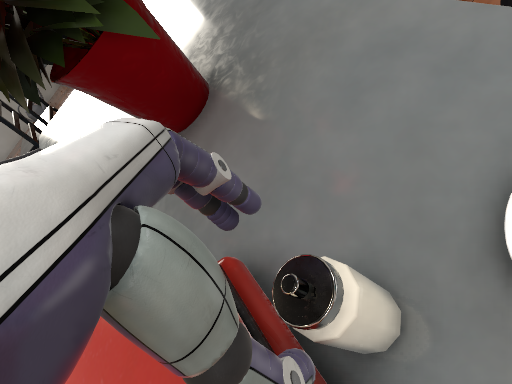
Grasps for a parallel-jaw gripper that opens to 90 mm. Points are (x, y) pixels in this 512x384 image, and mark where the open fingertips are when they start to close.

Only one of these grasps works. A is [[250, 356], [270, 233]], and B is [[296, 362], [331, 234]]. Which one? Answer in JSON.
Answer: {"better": "B", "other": "misses"}

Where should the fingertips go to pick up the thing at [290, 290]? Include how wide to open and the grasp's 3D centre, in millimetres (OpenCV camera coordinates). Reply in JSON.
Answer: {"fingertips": [[299, 349], [336, 246]], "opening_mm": 66, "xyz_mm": [39, 65, 213]}

